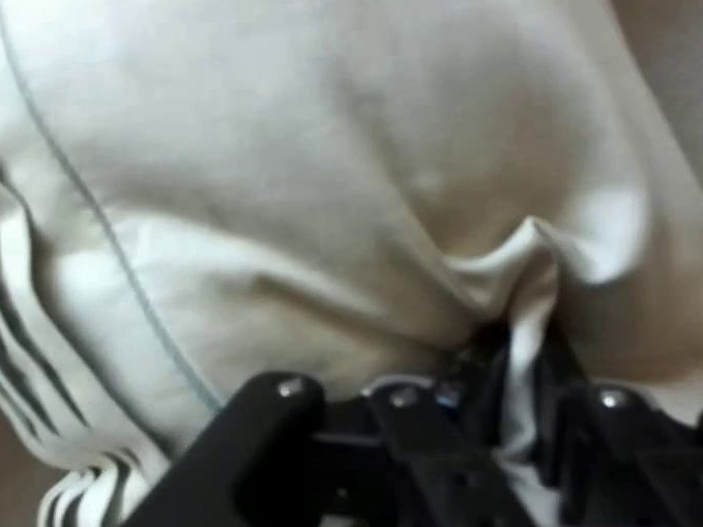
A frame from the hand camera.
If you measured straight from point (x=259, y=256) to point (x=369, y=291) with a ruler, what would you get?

about 0.9 inches

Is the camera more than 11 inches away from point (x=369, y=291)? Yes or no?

no

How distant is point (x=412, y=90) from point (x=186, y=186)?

about 1.8 inches

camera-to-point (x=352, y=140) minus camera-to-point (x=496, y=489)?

about 1.9 inches

